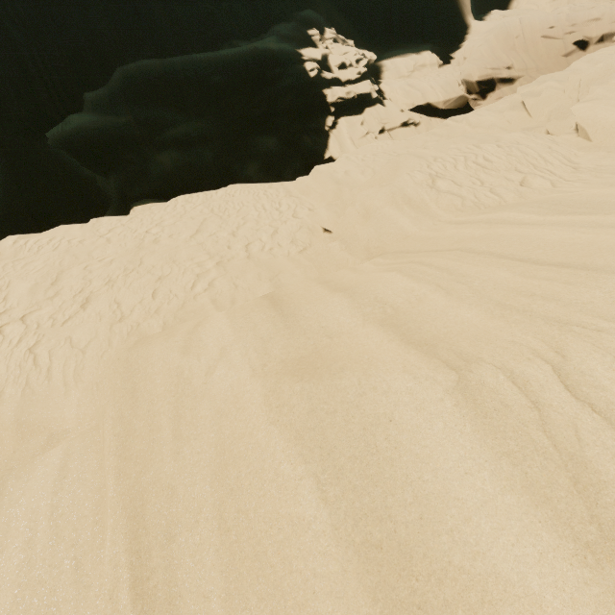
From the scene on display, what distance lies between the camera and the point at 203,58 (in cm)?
1678

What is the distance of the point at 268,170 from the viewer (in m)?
17.5

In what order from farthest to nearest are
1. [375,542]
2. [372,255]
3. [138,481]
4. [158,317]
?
[158,317] → [372,255] → [138,481] → [375,542]

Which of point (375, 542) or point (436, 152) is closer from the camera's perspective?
point (375, 542)

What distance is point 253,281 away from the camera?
22.8 ft

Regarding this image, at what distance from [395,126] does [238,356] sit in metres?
20.9

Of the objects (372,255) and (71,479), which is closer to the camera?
(71,479)

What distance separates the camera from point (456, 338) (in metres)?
2.18

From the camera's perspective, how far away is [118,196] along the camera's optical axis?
50.0 feet

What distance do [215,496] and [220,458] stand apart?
226 millimetres

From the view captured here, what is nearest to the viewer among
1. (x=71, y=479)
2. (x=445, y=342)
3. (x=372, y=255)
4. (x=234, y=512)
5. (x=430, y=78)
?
(x=234, y=512)

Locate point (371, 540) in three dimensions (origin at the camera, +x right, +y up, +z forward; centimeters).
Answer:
(31, -114, 150)

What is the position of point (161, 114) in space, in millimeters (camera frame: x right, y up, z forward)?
(-7642, 10113, 16141)

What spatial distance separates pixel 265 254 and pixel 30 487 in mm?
6590

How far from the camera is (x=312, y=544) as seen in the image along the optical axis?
5.15ft

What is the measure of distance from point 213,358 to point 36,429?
4.50 m

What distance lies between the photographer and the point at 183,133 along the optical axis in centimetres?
1599

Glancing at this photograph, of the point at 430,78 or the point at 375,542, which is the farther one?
the point at 430,78

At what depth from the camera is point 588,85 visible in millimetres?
8039

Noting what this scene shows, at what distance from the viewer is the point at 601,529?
1.34 m

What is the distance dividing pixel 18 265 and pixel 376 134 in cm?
1812

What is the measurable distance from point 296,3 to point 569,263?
26.0m

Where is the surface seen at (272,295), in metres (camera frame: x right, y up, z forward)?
(-0.43, 0.15, 3.73)
